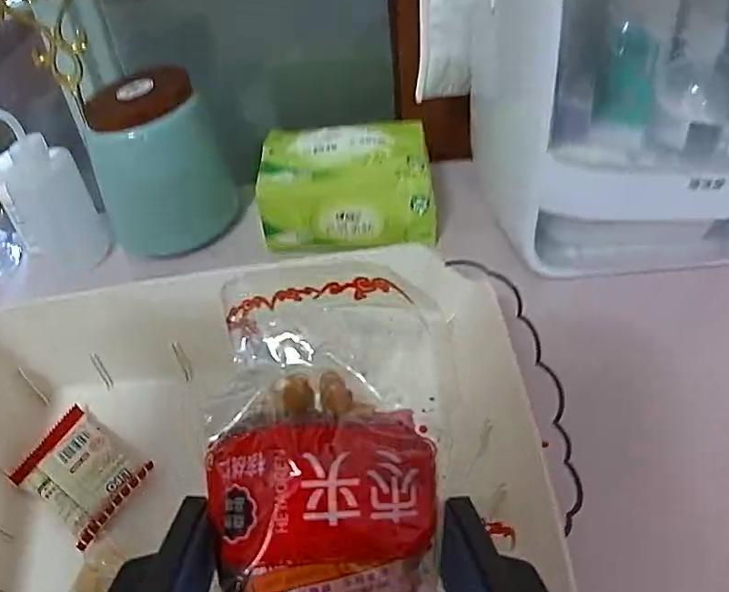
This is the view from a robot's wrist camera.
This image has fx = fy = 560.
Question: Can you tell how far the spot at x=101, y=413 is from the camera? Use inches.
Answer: 13.1 in

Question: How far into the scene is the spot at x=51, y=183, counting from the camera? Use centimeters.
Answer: 38.3 cm

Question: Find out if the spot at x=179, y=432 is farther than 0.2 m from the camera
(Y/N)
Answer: Y

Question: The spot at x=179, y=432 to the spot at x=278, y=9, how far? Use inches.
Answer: 13.7 in

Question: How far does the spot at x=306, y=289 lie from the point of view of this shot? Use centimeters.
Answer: 12.5 cm

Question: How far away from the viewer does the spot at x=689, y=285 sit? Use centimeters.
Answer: 38.5 cm

